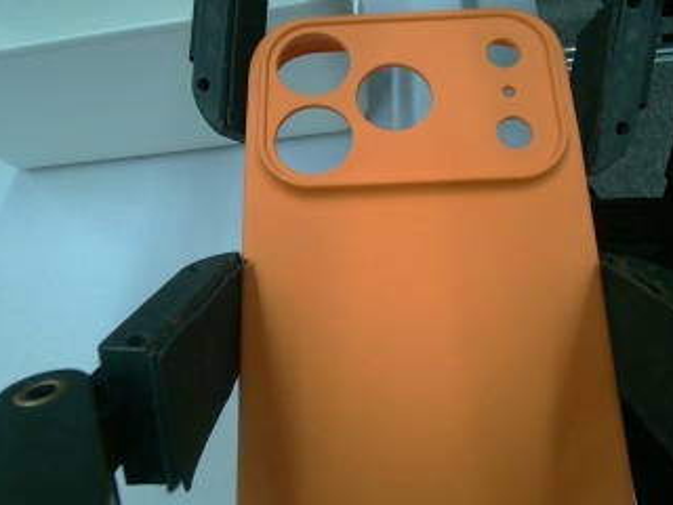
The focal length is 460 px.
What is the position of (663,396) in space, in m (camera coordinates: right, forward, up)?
(0.050, 0.065, -0.022)

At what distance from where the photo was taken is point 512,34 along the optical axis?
9.5cm

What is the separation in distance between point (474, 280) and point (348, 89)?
0.048 meters

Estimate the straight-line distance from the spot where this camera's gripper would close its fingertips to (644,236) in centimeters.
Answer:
39.0

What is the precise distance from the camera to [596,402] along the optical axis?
0.077 meters

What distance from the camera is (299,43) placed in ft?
0.337

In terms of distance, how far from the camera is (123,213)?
0.992ft

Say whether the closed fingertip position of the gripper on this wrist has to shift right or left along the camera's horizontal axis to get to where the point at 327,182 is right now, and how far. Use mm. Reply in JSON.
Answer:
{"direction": "left", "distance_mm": 20}

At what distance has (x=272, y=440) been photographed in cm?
8.1

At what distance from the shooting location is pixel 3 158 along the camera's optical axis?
1.079ft

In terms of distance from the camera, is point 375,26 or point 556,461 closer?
point 556,461

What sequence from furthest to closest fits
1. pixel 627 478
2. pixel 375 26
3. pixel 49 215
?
pixel 49 215
pixel 375 26
pixel 627 478

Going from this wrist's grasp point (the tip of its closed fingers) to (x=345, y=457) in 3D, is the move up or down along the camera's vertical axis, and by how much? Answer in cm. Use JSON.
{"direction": "down", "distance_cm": 2.8}

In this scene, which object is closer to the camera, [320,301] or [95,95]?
[320,301]

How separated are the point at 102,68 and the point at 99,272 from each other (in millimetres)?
116

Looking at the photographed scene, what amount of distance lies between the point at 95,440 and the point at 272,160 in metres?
0.060

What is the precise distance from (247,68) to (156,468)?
100 mm

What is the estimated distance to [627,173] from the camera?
0.934m

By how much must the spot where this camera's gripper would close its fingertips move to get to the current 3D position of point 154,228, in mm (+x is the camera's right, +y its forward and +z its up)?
(-130, 178, 22)

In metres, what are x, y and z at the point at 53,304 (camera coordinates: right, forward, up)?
(-0.165, 0.280, -0.030)

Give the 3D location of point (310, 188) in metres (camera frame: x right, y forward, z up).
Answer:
(-0.005, 0.090, 0.013)

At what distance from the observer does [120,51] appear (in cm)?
24.0

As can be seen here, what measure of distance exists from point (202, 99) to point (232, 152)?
0.197 metres

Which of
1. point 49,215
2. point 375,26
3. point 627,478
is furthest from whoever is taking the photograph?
point 49,215

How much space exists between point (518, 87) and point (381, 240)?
44 mm

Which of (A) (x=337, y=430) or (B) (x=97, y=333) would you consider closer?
(A) (x=337, y=430)

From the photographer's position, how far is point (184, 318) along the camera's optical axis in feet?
0.226
